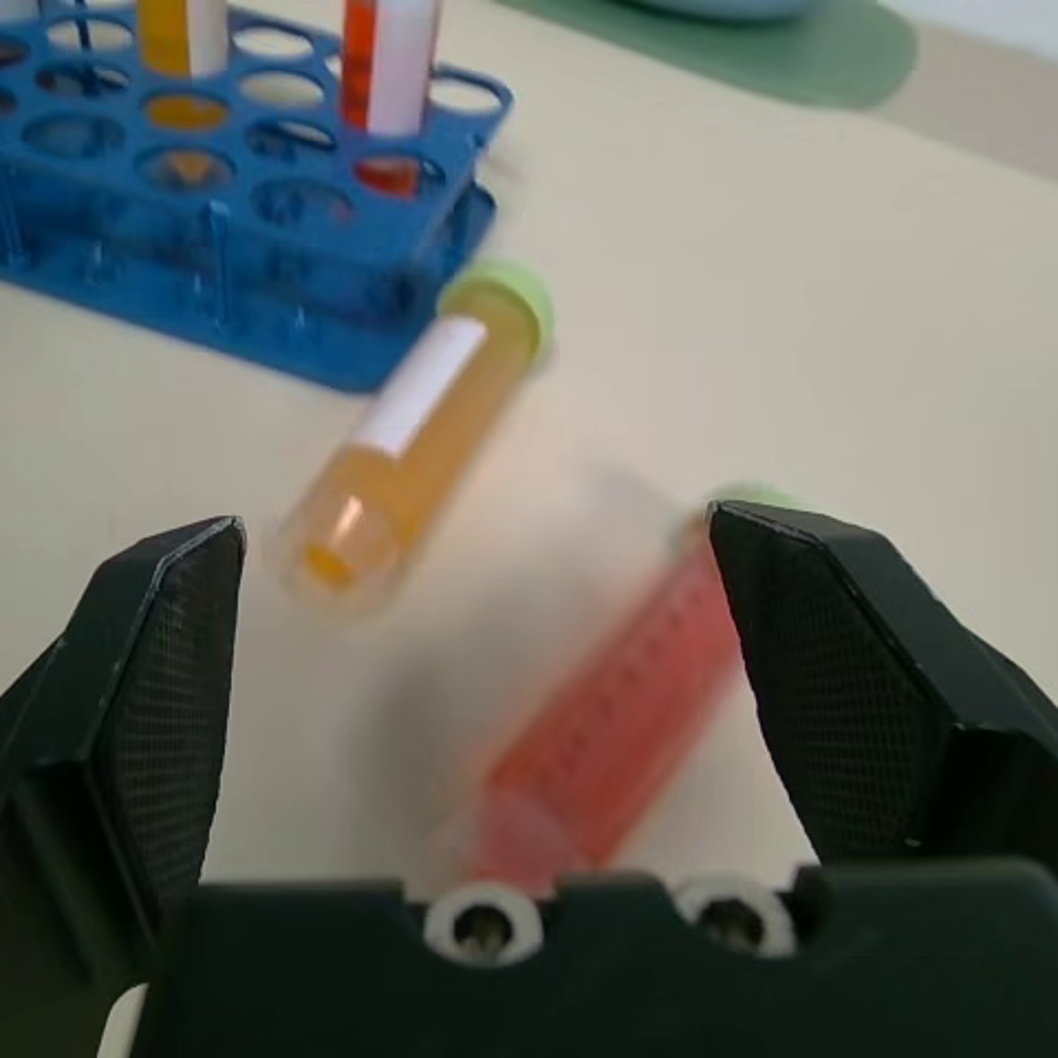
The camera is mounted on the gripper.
Q1. Estimate the yellow tube seen at (353, 534)'s real width, not how big it looks in the image.
Options: 2.8 cm | 1.3 cm
A1. 2.8 cm

